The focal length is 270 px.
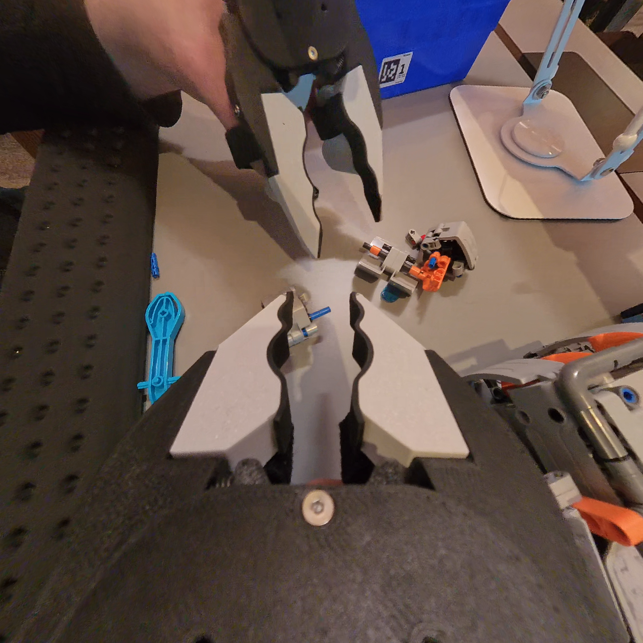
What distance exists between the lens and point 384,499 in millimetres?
51

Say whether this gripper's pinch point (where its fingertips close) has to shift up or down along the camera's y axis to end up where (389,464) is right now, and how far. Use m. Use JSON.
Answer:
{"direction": "down", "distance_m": 0.046}

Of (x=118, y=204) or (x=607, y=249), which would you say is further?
(x=607, y=249)

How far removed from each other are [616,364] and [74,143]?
419 millimetres

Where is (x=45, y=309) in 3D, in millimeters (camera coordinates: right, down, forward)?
(-198, -9, 193)

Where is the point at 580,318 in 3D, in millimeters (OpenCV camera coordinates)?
(233, -2, 243)

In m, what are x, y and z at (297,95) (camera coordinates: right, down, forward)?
(-0.017, -0.154, 0.184)

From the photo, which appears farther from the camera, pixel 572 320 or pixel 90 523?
pixel 572 320

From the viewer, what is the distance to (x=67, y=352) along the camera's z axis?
0.601 feet

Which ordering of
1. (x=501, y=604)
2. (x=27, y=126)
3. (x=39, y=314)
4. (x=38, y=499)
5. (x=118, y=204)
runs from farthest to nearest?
(x=27, y=126)
(x=118, y=204)
(x=39, y=314)
(x=38, y=499)
(x=501, y=604)

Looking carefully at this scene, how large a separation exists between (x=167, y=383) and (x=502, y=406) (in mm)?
206

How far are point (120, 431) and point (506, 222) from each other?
380mm

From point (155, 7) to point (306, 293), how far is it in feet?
0.662

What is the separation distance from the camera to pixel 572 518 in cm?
9.1

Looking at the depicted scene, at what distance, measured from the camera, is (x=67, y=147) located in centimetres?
25.2

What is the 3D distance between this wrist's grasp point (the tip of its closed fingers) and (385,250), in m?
0.118

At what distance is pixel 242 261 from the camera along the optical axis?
0.243 m

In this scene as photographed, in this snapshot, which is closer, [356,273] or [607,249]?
[356,273]

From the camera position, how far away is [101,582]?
41 mm

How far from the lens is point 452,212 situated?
282 millimetres

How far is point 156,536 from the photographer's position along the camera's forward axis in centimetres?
4.5

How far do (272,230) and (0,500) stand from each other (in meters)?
0.253

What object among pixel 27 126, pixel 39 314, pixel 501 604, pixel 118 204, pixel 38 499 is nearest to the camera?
pixel 501 604

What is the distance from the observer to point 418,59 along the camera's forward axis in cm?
31.6

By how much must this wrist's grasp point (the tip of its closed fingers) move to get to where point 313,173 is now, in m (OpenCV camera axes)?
(-0.009, -0.145, 0.138)

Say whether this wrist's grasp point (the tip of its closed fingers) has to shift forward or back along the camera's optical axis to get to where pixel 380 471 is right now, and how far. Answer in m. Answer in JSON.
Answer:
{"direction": "back", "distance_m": 0.094}

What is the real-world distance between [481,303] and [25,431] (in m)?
0.344
